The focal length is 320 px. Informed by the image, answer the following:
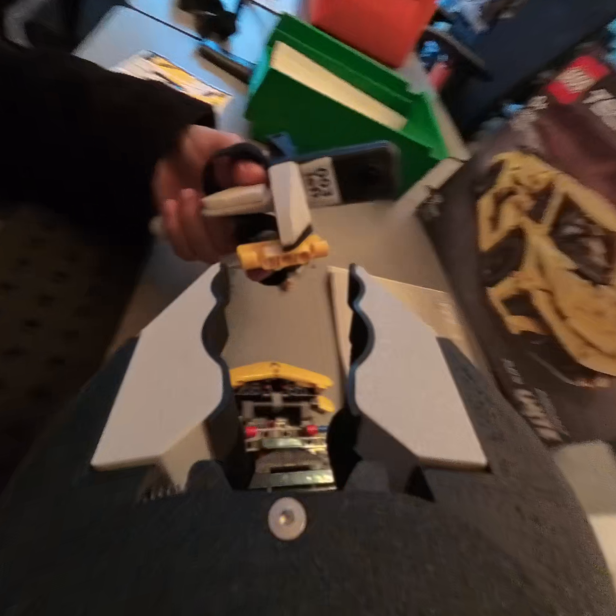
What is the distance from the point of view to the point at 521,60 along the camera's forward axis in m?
0.965

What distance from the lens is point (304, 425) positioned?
0.832 feet

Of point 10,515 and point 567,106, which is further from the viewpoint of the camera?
point 567,106

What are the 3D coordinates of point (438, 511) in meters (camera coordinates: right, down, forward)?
(0.020, 0.032, 0.053)

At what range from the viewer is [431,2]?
76.8cm

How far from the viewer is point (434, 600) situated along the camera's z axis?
4.4cm

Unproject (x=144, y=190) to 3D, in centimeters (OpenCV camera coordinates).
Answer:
(-13.5, -9.6, 24.8)

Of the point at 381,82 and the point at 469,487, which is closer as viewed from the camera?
the point at 469,487

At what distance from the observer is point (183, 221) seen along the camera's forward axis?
0.697ft

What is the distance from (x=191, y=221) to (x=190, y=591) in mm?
205

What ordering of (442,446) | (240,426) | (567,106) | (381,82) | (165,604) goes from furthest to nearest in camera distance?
1. (381,82)
2. (567,106)
3. (240,426)
4. (442,446)
5. (165,604)

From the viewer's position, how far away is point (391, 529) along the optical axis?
50mm

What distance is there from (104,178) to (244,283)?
5.90 inches

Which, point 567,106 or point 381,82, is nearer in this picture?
point 567,106

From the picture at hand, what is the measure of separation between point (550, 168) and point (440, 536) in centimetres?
46.7

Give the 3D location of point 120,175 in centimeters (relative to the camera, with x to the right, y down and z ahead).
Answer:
(-15.1, -10.6, 24.1)

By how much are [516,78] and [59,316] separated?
4.121 ft

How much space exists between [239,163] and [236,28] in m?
0.556

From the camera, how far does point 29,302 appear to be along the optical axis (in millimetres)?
210

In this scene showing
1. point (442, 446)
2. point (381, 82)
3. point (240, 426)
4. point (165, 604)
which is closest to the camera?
point (165, 604)

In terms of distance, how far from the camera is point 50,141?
22.9 cm

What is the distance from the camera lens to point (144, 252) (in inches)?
11.04

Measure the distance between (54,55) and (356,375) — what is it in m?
0.334
